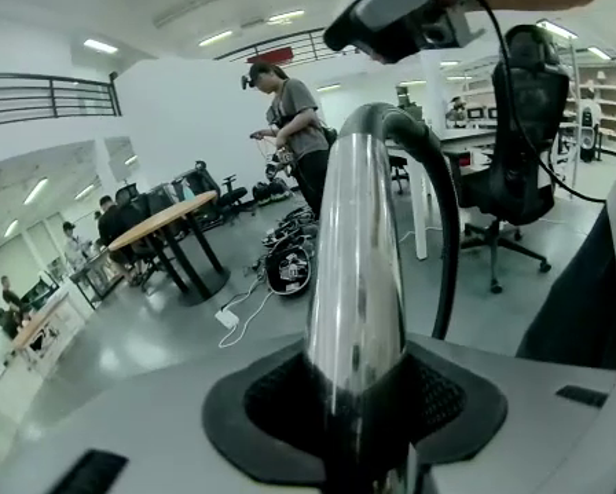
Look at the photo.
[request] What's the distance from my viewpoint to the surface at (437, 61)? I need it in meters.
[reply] 2.115 meters
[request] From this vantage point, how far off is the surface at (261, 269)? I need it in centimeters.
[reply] 195.3 centimeters
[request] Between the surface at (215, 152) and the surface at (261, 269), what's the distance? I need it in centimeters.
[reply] 304.5 centimeters
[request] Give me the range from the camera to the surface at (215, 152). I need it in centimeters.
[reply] 375.6 centimeters
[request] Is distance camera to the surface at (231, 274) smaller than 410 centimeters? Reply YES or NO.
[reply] YES
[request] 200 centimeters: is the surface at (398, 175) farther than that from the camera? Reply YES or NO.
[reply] YES
